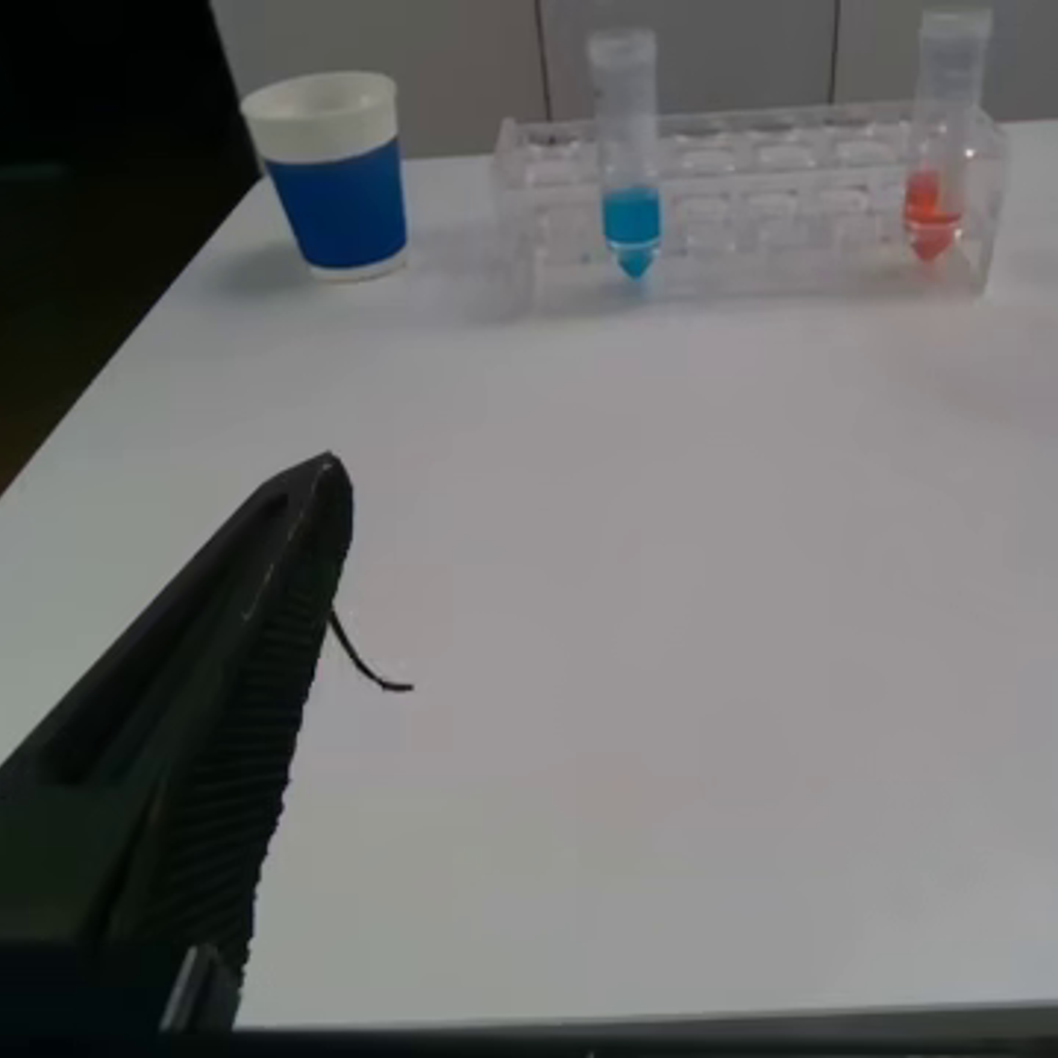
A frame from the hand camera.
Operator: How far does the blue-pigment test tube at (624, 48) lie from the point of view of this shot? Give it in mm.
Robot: 416 millimeters
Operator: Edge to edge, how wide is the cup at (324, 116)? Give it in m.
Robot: 0.064 meters
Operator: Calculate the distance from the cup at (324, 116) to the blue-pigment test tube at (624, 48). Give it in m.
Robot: 0.149 meters
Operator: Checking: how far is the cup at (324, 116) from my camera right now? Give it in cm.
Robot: 45.4 centimeters
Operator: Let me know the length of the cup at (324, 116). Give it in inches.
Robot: 4.2 inches
